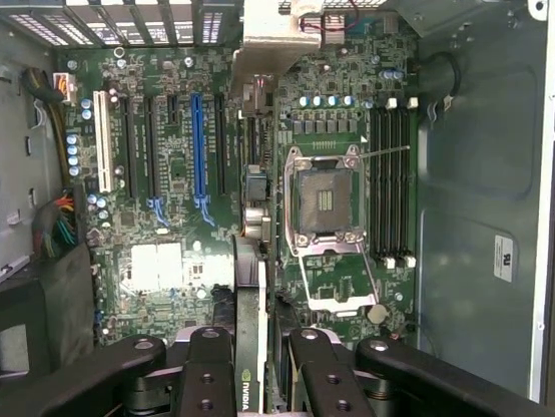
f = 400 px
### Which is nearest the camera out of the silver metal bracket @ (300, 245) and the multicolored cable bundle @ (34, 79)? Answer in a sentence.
Out of the silver metal bracket @ (300, 245) and the multicolored cable bundle @ (34, 79), closest to the camera is the multicolored cable bundle.

